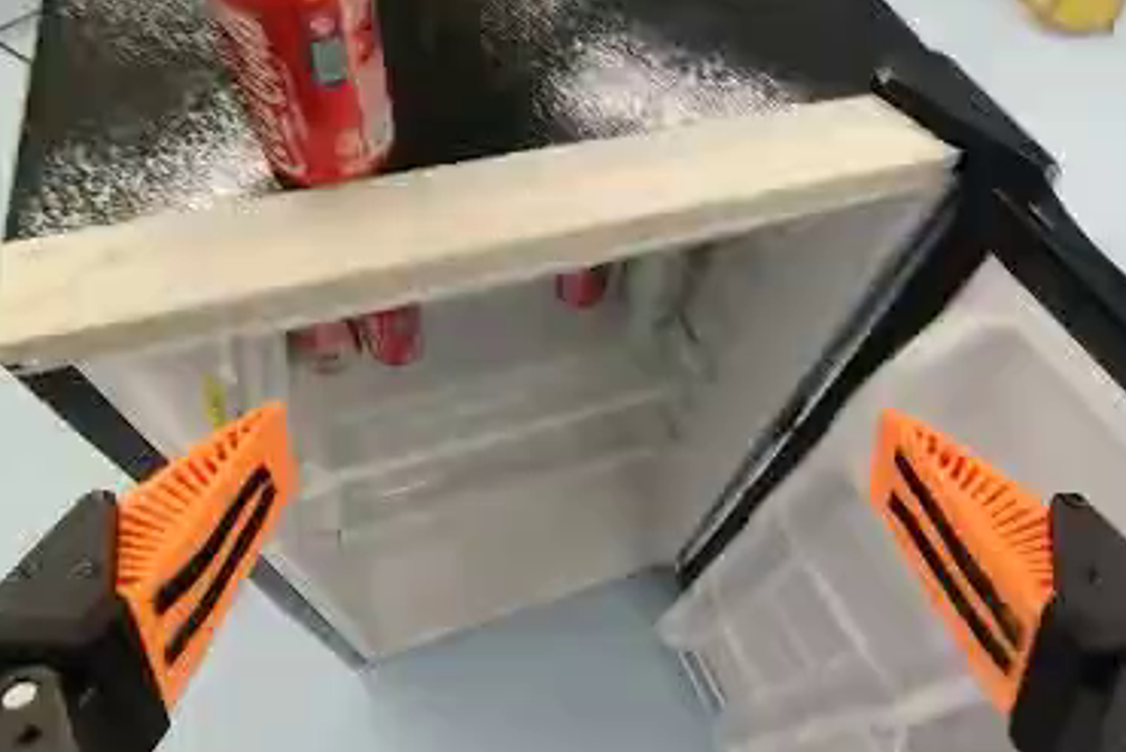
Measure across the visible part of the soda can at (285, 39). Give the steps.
True size ~ 5.5 cm
Opposite edges: (230, 58), (375, 10)
Apparent size = sqrt((375 - 230)**2 + (58 - 10)**2) = 153 px
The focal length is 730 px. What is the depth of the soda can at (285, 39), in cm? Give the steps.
Distance = focal length * true size / apparent size = 730 * 5.5 / 153 = 26.2 cm
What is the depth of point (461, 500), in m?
0.77
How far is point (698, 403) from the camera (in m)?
0.79
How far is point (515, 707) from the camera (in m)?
0.87
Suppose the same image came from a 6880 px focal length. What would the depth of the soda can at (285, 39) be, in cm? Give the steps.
Distance = focal length * true size / apparent size = 6880 * 5.5 / 153 = 247.3 cm
